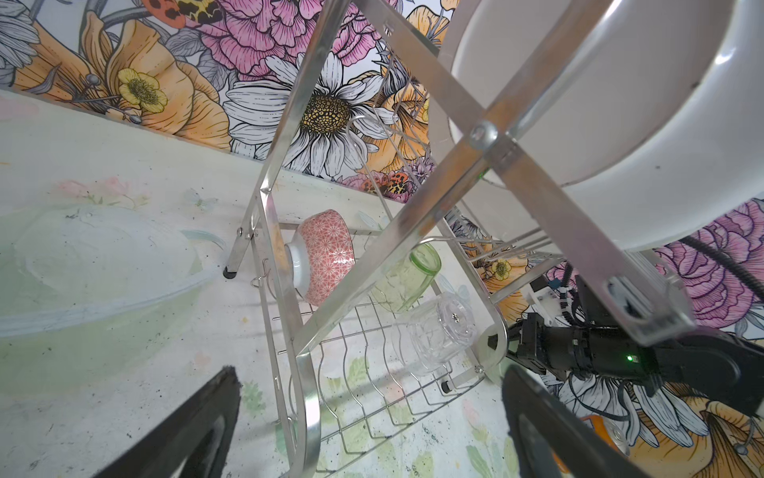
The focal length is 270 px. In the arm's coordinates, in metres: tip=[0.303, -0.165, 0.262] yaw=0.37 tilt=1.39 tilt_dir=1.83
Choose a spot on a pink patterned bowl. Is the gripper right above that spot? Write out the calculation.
Pink patterned bowl: at (324, 233)
Going straight down, the gripper lands: below the picture
Error right in the picture ≈ 0.006 m
Error up in the picture ≈ 0.187 m
Picture right, in the arm's axes = (cos(yaw), sin(yaw)) = (cos(0.37), sin(0.37)) = (0.932, 0.362)
Picture up, in the arm's axes = (-sin(yaw), cos(yaw)) = (-0.362, 0.932)
Move = error right × picture right + error up × picture up = 0.006 × (0.932, 0.362) + 0.187 × (-0.362, 0.932) = (-0.062, 0.176) m
Goal = tip + move = (0.303, -0.165) + (-0.062, 0.176) = (0.241, 0.011) m
Distance to move = √((-0.062)² + 0.176²) = 0.187 m
Lined up (within 0.02 m)? 0.187 ≥ 0.02, so no
